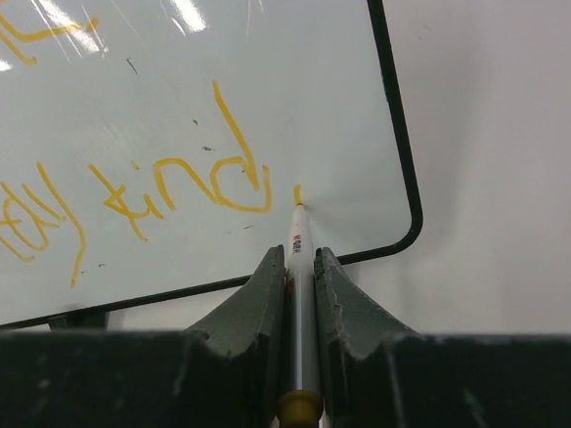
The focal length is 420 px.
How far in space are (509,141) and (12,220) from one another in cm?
30.7

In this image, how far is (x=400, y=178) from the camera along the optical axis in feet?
0.72

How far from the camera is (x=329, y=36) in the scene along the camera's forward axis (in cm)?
18.8

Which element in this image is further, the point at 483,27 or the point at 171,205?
the point at 483,27

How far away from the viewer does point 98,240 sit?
0.842 ft

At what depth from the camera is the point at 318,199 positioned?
23.0cm

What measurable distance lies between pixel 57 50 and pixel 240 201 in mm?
113

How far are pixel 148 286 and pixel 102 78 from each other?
12.9cm

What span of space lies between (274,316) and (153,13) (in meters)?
0.16

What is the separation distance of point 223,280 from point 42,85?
0.468 ft

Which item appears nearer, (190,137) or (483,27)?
(190,137)

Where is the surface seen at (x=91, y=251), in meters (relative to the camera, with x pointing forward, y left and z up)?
(0.261, 0.117, -0.023)

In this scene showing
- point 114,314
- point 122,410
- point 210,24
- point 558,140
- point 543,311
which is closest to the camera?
point 122,410

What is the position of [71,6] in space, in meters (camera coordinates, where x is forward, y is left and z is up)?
(0.191, 0.095, 0.093)

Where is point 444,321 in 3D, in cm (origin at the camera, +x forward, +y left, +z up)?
(22.8, -8.7, -5.9)

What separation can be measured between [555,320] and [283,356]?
0.19 meters

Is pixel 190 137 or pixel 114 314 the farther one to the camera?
pixel 114 314

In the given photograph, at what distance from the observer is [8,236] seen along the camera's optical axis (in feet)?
0.86

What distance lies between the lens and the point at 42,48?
7.94 inches

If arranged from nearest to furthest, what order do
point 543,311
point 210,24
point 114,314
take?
point 210,24
point 543,311
point 114,314

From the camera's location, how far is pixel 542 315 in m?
0.22

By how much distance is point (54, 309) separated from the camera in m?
0.29

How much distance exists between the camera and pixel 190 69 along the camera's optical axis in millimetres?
201
